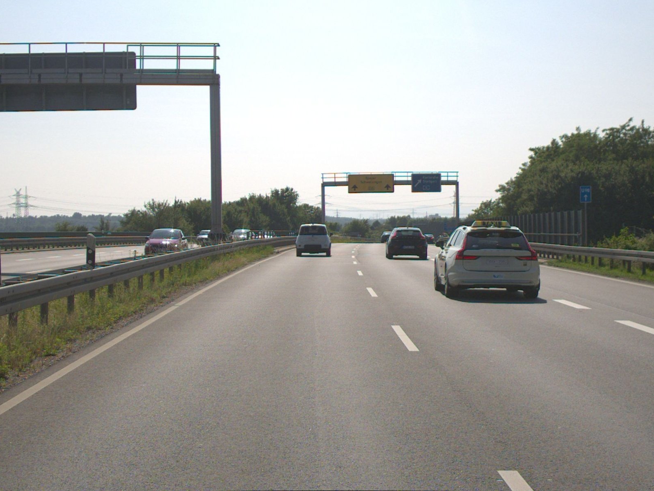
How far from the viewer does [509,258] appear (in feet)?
87.2

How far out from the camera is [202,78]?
50.8 m

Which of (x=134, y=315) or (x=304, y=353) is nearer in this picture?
(x=304, y=353)

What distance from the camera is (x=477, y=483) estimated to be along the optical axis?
829 centimetres

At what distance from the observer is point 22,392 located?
12.5 m

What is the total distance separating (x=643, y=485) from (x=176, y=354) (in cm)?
870

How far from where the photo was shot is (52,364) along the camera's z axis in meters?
14.9

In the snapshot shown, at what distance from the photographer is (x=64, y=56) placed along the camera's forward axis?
5092cm

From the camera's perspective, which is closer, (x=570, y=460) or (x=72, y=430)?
(x=570, y=460)

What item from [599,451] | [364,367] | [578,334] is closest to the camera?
[599,451]

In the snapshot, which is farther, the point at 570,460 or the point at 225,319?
the point at 225,319

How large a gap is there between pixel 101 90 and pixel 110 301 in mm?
29883

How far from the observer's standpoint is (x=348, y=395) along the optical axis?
12.4 meters

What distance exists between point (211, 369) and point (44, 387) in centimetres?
225

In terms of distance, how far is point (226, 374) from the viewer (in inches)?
557

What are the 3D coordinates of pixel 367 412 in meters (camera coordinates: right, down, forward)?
(0.33, 1.35, 11.39)

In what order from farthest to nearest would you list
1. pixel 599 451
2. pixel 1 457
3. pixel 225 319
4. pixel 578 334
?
pixel 225 319 → pixel 578 334 → pixel 599 451 → pixel 1 457

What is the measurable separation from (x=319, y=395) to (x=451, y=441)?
2.65 metres

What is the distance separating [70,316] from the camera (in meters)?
20.2

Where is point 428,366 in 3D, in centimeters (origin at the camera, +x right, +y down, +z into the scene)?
(109, 130, 1514)

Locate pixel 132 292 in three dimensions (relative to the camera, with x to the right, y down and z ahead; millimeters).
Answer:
(-3404, 821, 24464)

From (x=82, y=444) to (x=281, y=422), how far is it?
1.85 m

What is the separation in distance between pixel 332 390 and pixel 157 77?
3909 centimetres
